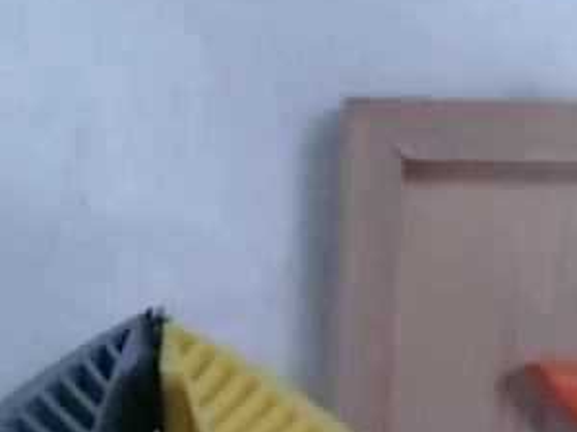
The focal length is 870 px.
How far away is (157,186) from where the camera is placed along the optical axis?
0.14 m

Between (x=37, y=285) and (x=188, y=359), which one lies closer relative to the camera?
(x=188, y=359)

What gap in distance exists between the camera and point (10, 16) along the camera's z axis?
5.53 inches

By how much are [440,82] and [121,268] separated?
0.06 m

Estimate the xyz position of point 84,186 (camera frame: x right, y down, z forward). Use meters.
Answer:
(-0.034, -0.005, 0.143)

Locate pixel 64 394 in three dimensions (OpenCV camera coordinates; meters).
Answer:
(-0.027, 0.022, 0.105)

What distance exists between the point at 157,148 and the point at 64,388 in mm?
50

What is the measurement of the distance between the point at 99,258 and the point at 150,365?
0.03m

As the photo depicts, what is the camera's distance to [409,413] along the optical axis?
14.7cm

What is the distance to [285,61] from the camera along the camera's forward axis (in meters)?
0.14

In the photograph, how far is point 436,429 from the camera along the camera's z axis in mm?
147

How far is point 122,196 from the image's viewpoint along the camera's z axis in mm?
144

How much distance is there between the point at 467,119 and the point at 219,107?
0.04m

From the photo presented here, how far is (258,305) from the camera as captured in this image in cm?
14.6

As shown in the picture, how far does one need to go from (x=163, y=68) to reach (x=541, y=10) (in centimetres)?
6.2

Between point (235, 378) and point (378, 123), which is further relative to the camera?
point (378, 123)

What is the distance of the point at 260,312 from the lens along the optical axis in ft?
0.48

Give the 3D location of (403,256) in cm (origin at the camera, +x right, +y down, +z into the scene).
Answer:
(1.9, 0.7, 14.4)

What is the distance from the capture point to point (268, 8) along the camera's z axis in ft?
0.47
